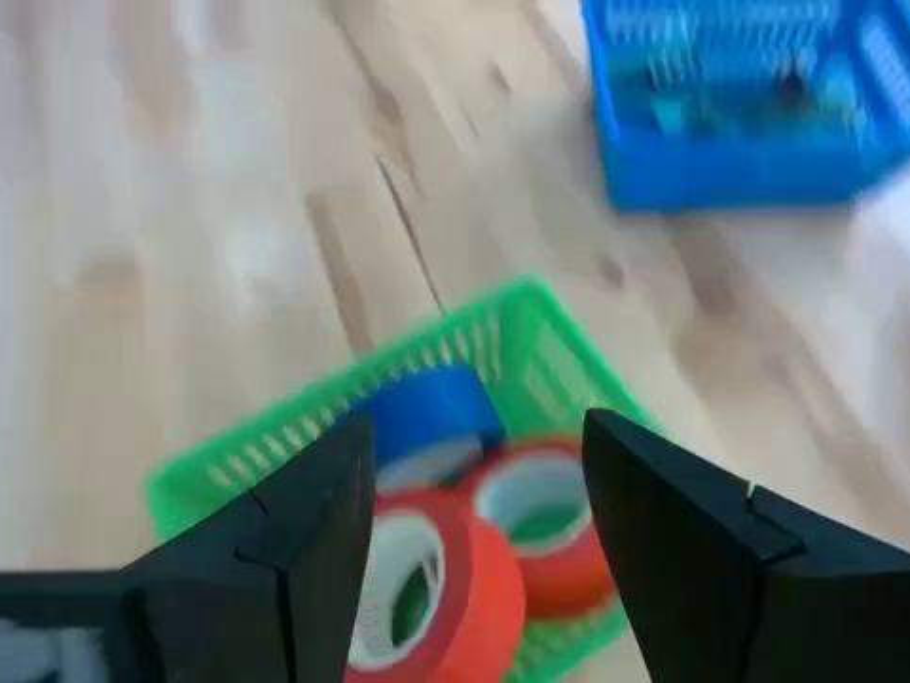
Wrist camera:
Please find the distance between the blue roll seen at x=429, y=414 and the gripper's fingertips. Use cm. Reply in plain English.
Right now, the blue roll seen at x=429, y=414 is 9.3 centimetres from the gripper tips.
Shift the hand to face the red rolls seen at x=419, y=570: how much over and up or down (cm)? Reply in plain English.
To point right at the red rolls seen at x=419, y=570, I need to shift 1.5 centimetres to the left and 8.0 centimetres down.
How far must the end effector move forward until its tips are level with the red rolls seen at x=419, y=570 (cm)? Reply in plain English.
The gripper's remaining advance to be level with the red rolls seen at x=419, y=570 is 6.0 centimetres.
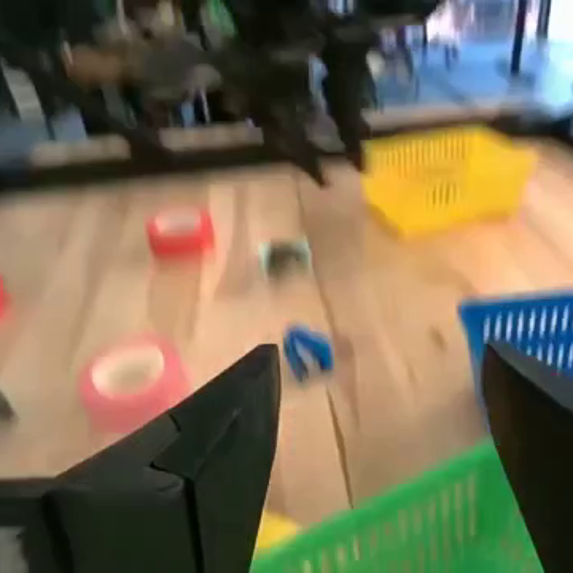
Please find the distance between the green basket seen at x=414, y=513 and the gripper's fingertips. Use cm. Reply in plain English.
Right now, the green basket seen at x=414, y=513 is 11.6 centimetres from the gripper tips.
